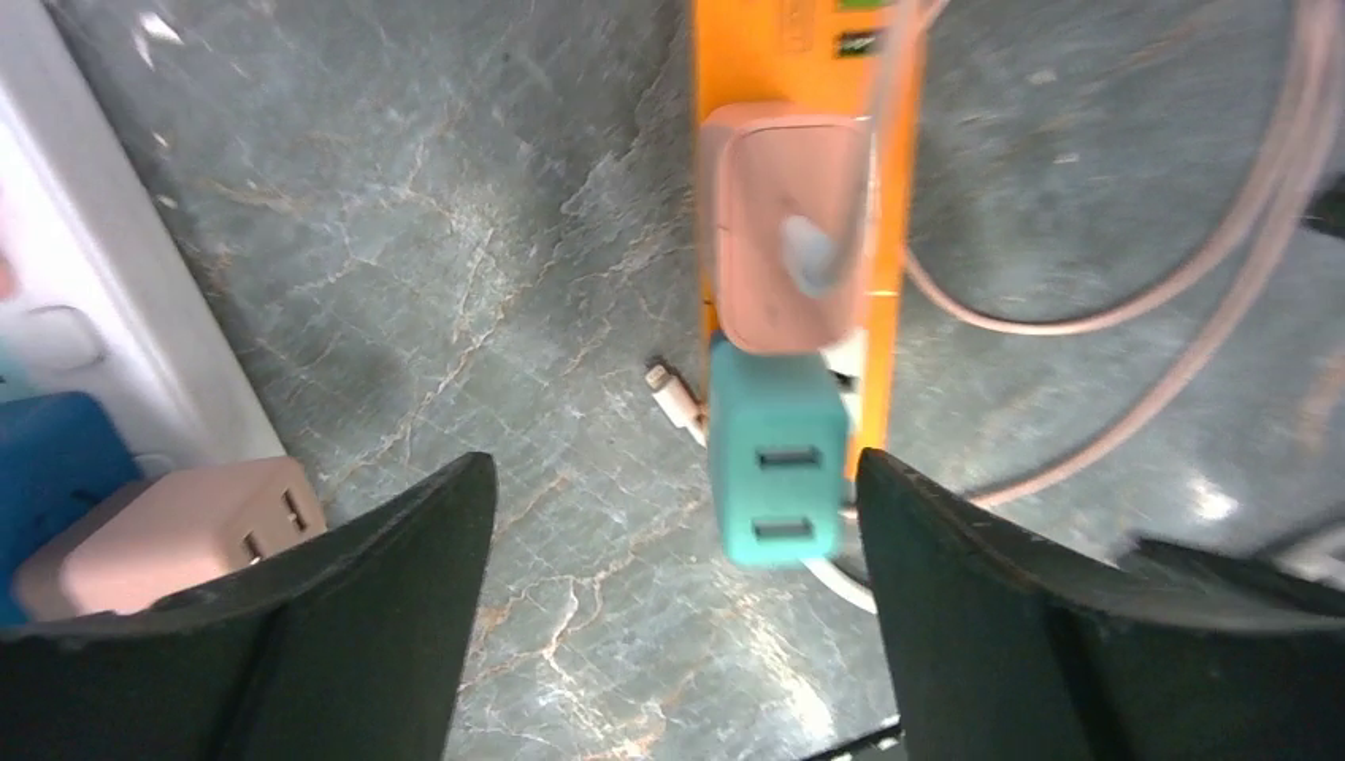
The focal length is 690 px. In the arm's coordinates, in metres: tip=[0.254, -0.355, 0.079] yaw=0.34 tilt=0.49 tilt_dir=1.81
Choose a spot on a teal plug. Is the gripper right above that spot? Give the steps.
Teal plug: pixel (777, 411)
Spot straight below the gripper: (664, 362)
Error right in the image ≈ 0.019 m
Error up in the image ≈ 0.019 m (as if seen from straight overhead; perspective puts the point's pixel below the landing spot)
Image right, in the arm's axes = (cos(yaw), sin(yaw)) = (cos(0.34), sin(0.34)) = (0.943, 0.333)
Image up, in the arm's axes = (-sin(yaw), cos(yaw)) = (-0.333, 0.943)
Move = error right × image right + error up × image up = 0.019 × (0.943, 0.333) + 0.019 × (-0.333, 0.943) = (0.012, 0.024) m
New position = tip + move = (0.254, -0.355) + (0.012, 0.024) = (0.266, -0.331) m
Length of the move = √(0.012² + 0.024²) = 0.027 m
Lined up (within 0.02 m)? 0.027 ≥ 0.02, so no
